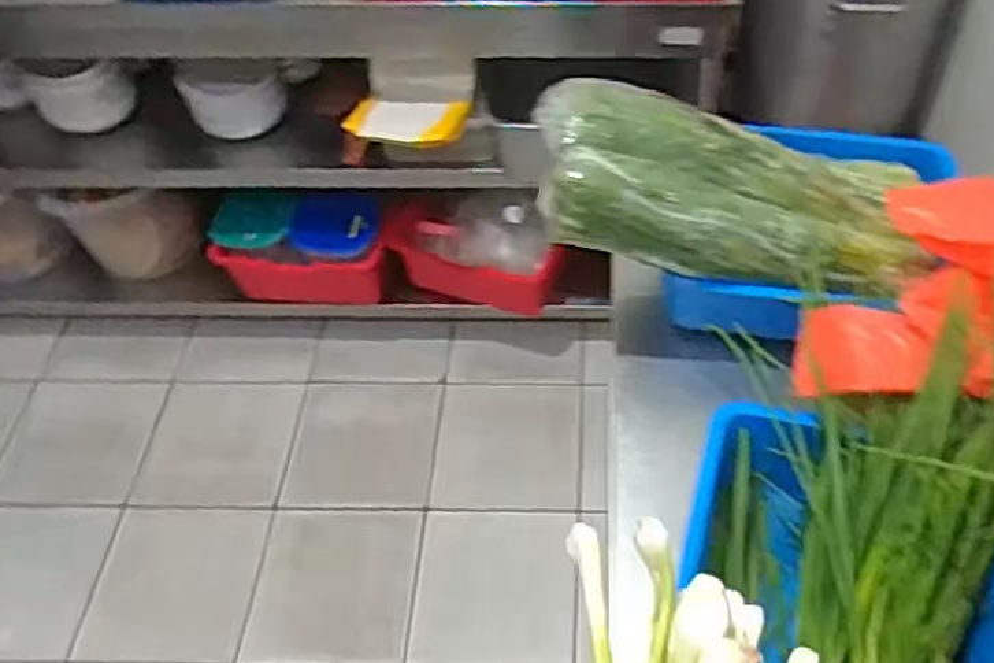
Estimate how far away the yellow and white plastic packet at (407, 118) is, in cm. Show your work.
Edges: (345, 119), (466, 124)
Real size: about 20.2 cm
Size in pixels = sqrt((466 - 345)^2 + (124 - 119)^2) = 121 px
Focal length: about 850 px
Distance from the camera = focal length * real size / size in pixels = 850 * 20.2 / 121 = 141.9 cm
